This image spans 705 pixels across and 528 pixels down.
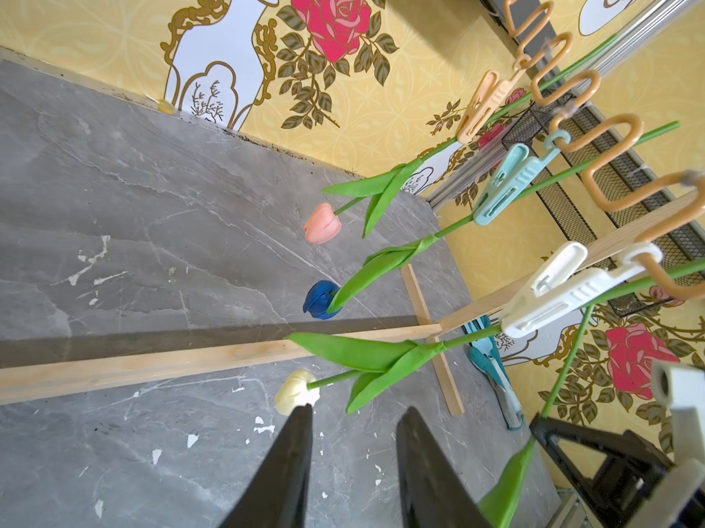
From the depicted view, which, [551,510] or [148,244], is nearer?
[148,244]

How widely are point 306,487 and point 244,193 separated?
0.44m

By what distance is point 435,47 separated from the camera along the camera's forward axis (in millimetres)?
523

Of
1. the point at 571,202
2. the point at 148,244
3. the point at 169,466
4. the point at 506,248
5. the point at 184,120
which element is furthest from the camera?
the point at 506,248

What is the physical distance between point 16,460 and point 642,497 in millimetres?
454

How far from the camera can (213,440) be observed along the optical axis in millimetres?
294

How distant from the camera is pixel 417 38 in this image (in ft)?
1.64

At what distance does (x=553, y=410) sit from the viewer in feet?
2.26

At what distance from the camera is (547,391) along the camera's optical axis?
2.298 feet

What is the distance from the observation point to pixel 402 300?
58.9 cm

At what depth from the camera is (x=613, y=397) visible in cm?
61.6

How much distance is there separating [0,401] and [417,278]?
60.2 cm

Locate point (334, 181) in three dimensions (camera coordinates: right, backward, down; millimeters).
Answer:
(-39, -632, -168)

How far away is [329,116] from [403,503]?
600 mm

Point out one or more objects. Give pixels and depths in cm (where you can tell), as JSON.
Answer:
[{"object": "light blue peg", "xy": [506, 183], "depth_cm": 20.2}, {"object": "blue tulip", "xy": [318, 300]}, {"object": "pink tulip", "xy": [322, 224]}, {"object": "peach peg", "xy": [478, 107]}, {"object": "white peg", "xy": [556, 288]}, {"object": "cream-white tulip", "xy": [294, 393]}]

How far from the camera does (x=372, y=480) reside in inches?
14.91

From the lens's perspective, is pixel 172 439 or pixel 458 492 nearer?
pixel 458 492

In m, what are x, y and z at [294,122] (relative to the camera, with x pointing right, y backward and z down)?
(-0.112, -0.564, -0.257)
